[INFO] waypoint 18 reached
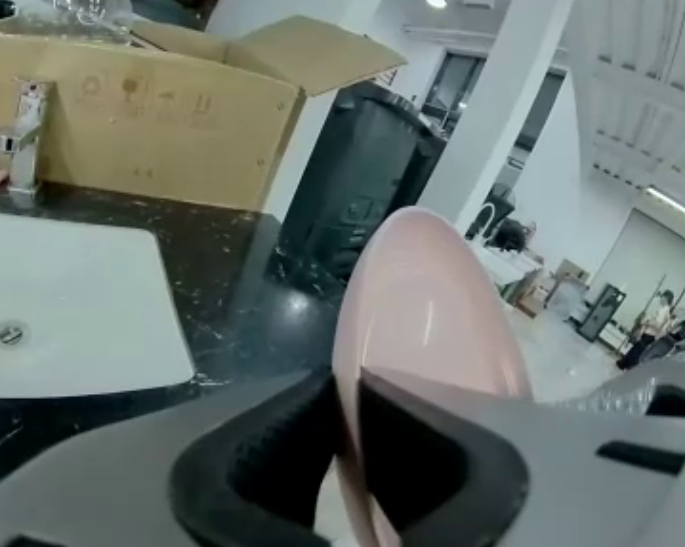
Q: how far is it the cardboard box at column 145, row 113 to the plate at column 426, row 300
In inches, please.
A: 19.3
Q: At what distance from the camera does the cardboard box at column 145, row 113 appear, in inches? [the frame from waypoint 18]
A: 14.1
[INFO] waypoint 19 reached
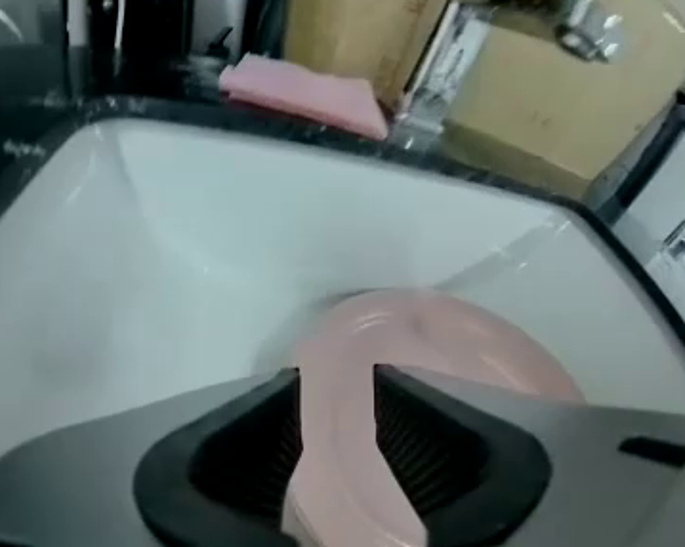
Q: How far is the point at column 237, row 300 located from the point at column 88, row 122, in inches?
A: 6.1
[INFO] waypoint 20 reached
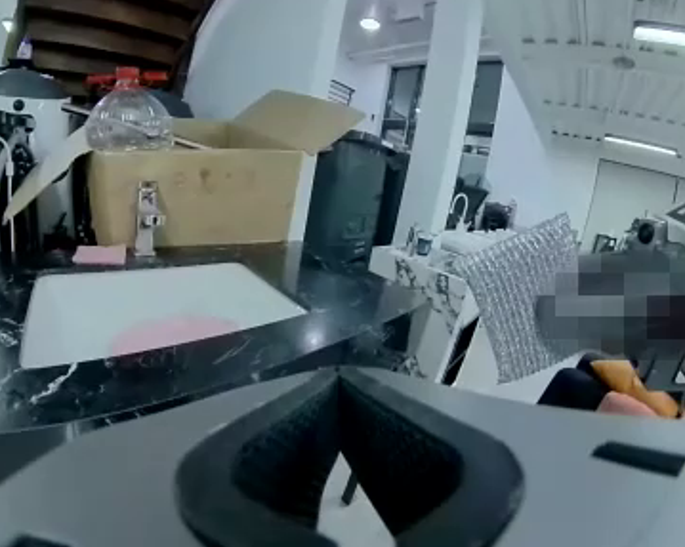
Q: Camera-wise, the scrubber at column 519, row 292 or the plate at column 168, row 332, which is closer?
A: scrubber
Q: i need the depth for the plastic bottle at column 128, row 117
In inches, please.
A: 22.1
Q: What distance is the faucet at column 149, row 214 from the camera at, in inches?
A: 21.1
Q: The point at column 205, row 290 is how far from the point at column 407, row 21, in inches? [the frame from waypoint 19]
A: 11.0
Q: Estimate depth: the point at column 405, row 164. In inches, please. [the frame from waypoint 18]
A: 50.4
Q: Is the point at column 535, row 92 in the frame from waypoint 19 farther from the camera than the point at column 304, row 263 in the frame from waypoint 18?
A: No.
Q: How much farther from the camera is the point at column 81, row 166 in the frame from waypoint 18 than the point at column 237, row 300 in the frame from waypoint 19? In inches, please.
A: 5.5
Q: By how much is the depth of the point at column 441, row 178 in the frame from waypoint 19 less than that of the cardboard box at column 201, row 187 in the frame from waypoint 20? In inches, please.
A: 17.3
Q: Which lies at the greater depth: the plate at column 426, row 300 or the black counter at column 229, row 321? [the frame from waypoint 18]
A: black counter
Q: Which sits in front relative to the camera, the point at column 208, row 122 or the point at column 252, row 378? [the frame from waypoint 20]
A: point at column 252, row 378
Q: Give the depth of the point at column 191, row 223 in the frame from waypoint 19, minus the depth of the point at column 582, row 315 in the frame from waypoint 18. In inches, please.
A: -169.3
